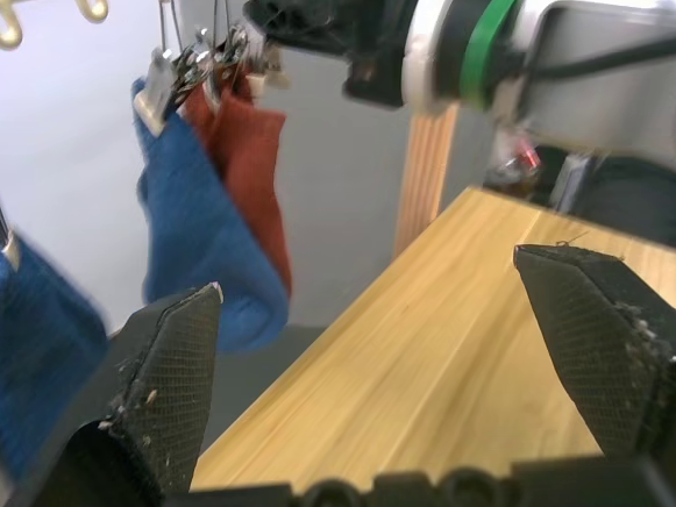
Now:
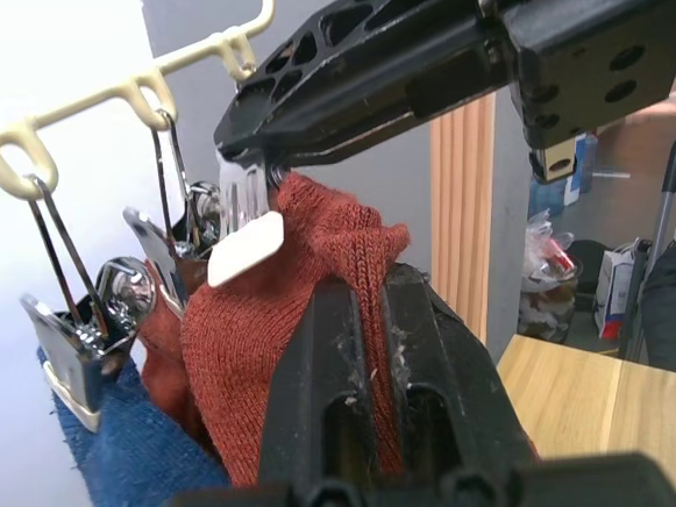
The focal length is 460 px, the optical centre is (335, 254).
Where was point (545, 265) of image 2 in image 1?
[510, 162]
